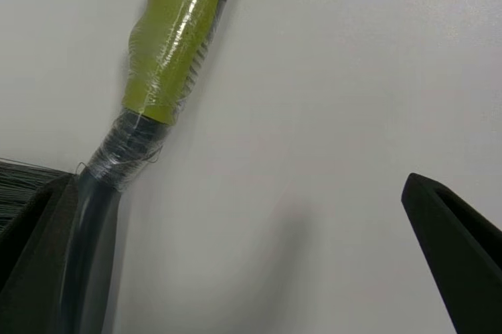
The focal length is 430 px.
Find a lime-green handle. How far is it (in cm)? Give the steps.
Position in the image: (169, 37)
Opposite edges: (135, 26), (206, 45)
Apparent span = √((206 − 135)² + (45 − 26)²) = 73 px
Actual span ≈ 2.7 cm
Depth = focal length × actual span ÷ apparent span = 430 × 2.7 ÷ 73 = 15.9 cm
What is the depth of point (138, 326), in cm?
21.3
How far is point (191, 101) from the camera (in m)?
0.187
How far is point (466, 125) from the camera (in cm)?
17.5
